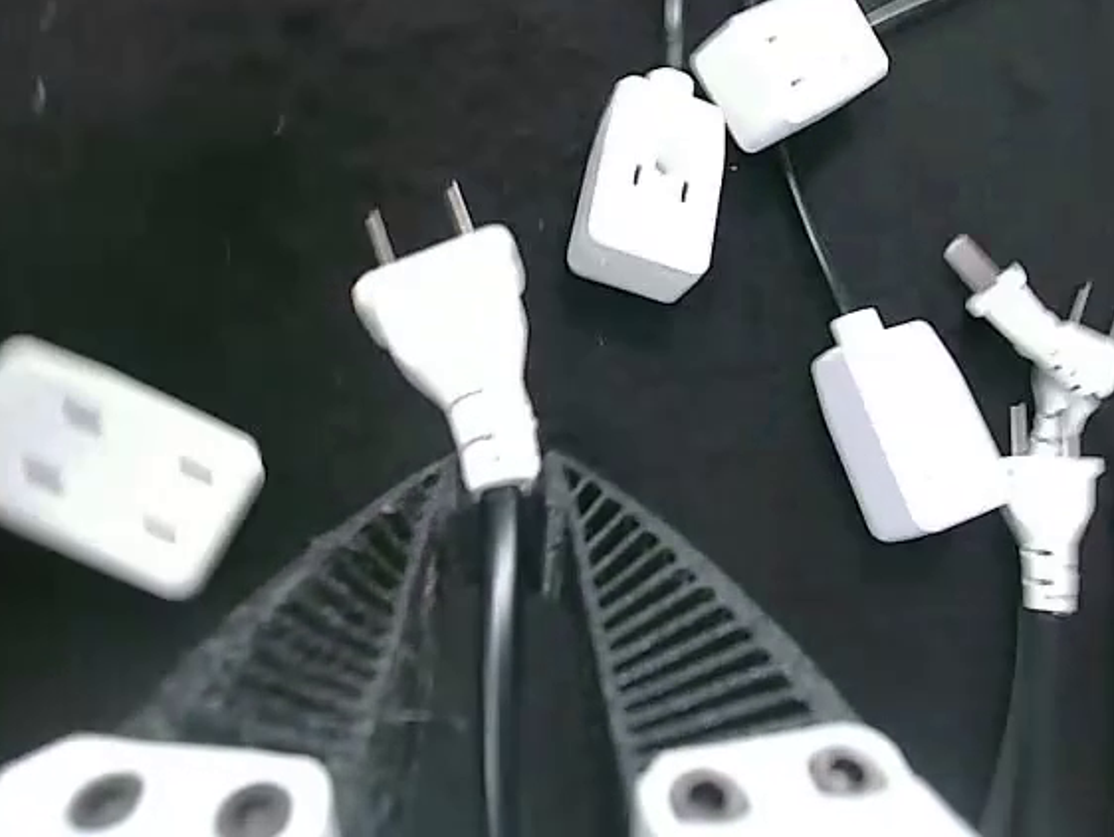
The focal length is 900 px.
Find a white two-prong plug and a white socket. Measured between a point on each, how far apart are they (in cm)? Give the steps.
White two-prong plug: at (448, 316), depth ≈ 12.2 cm
White socket: at (649, 183), depth ≈ 19.9 cm
Offset in the image plane ≈ 4.7 cm
Depth offset = 19.9 − 12.2 = 7.7 cm
Straight-line distance = √(offset in the image plane² + depth offset²) = √(4.7² + 7.7²) = 9.0 cm
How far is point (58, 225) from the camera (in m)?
0.18
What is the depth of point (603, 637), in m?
0.09
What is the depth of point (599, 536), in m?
0.11
